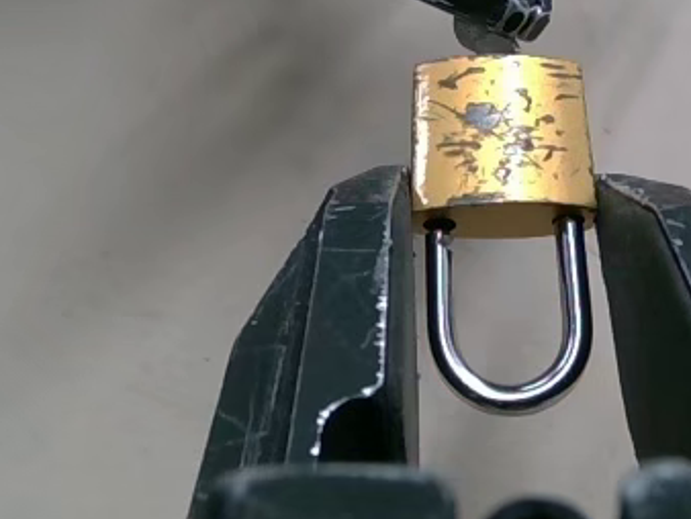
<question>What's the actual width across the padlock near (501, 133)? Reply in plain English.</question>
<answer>The padlock near (501, 133) has a width of 2.0cm.</answer>
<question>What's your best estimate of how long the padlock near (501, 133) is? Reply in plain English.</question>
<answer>Tip to tip, the padlock near (501, 133) measures about 4.7cm.</answer>
